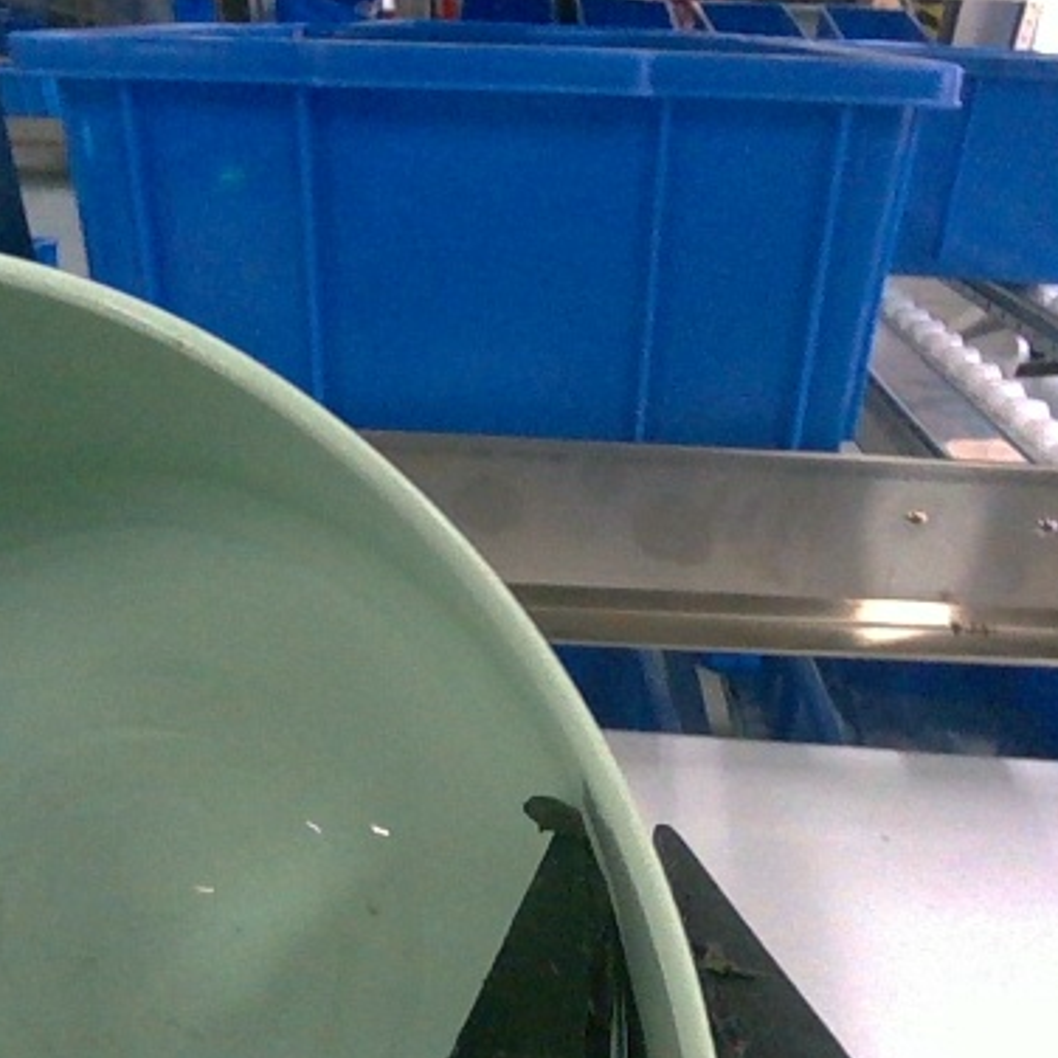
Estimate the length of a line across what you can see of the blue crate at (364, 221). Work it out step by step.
Real size ≈ 32.6 cm
Endpoints: (79, 207), (886, 249)
Apparent size = √((886 - 79)² + (249 - 207)²) = 808 px
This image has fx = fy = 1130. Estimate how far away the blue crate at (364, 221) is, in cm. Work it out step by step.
Distance = focal length × real size / apparent size = 1130 × 32.6 / 808 = 45.6 cm
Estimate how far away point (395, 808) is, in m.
0.10
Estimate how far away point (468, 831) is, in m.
0.10
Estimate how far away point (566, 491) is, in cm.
48.2
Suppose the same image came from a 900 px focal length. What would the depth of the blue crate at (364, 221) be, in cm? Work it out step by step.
Distance = focal length × real size / apparent size = 900 × 32.6 / 808 = 36.3 cm
